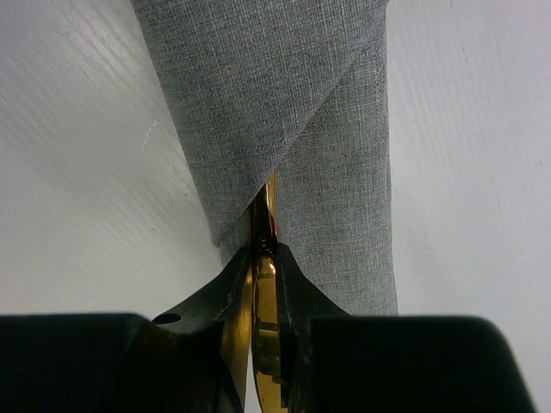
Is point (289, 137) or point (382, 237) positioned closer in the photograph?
point (289, 137)

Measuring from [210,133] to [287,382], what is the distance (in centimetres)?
10.1

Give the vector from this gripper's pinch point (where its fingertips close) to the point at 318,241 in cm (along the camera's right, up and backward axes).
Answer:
(2.4, 0.4, -0.8)

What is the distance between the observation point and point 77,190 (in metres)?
0.15

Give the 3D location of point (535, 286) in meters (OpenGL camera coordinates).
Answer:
(0.175, -0.052, -0.228)

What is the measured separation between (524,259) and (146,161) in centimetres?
23.0

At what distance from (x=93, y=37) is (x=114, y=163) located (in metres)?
0.05

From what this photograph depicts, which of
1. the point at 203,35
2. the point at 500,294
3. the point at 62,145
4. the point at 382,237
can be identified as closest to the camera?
the point at 203,35

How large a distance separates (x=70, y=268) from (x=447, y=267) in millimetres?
214

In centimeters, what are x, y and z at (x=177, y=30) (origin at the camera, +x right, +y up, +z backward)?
(-3.5, 6.3, -11.9)

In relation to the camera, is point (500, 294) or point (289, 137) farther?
point (500, 294)

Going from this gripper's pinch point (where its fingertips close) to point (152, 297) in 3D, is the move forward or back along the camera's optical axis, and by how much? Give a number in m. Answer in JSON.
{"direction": "forward", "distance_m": 0.042}

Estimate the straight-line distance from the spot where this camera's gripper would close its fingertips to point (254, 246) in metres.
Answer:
0.007

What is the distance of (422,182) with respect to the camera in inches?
6.84

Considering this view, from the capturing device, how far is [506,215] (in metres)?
0.19

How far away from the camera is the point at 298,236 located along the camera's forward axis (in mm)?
156

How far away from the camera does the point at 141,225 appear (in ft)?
0.55

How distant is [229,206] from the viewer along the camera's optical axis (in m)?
0.15

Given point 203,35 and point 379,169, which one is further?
point 379,169

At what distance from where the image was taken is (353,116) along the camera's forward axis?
0.14 meters

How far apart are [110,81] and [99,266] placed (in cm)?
9.5

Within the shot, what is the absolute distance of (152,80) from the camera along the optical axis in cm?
13.3

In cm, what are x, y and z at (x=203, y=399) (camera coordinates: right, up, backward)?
(-1.3, -3.4, -6.1)

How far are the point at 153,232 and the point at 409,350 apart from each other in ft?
0.51

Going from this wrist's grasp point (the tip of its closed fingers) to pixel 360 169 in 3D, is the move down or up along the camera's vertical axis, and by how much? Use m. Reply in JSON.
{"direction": "up", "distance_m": 0.036}

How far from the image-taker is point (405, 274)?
20.7 cm

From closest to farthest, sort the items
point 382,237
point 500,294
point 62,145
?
point 62,145 → point 382,237 → point 500,294
